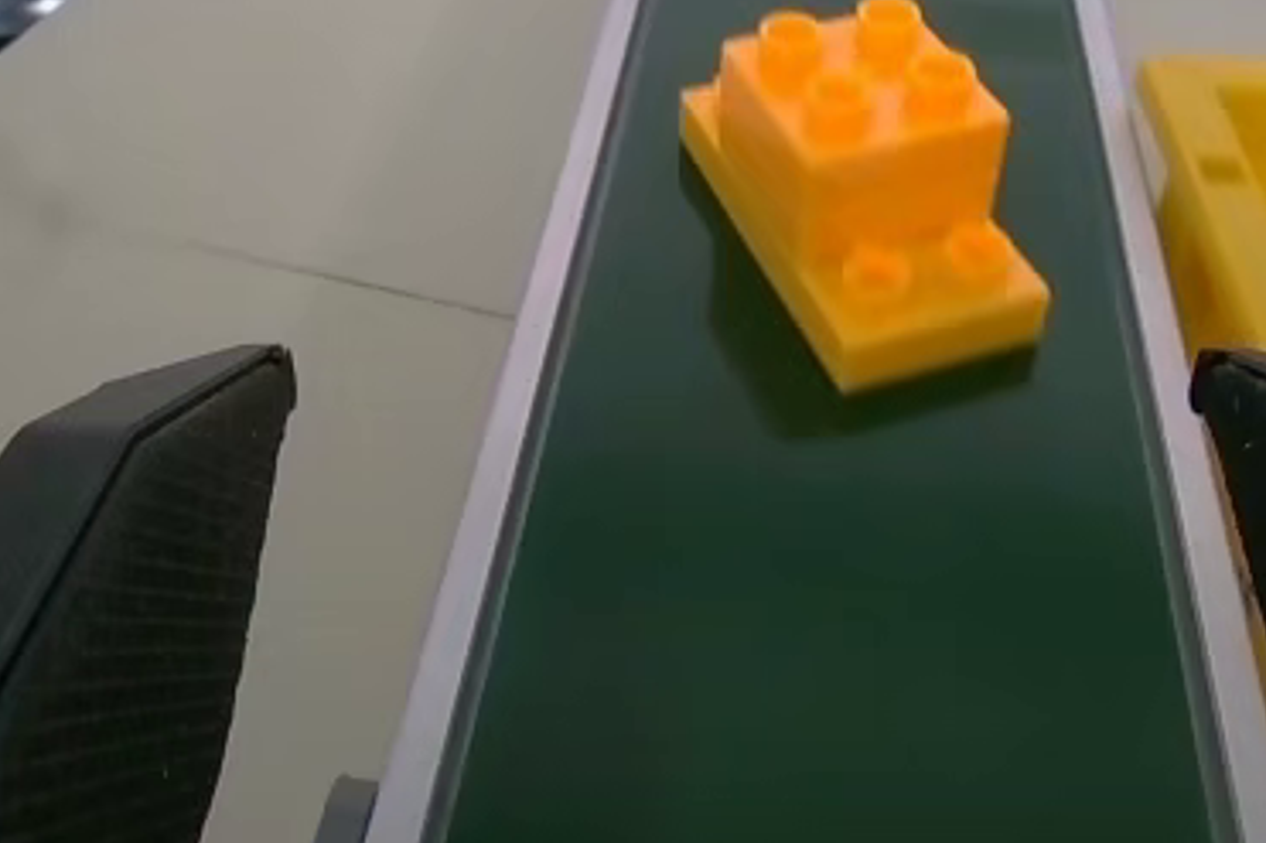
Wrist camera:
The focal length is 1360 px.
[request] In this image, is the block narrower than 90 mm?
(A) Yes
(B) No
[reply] (A) Yes
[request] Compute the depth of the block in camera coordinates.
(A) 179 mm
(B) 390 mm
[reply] (A) 179 mm
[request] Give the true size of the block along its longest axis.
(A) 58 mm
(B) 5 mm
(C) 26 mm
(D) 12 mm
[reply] (A) 58 mm
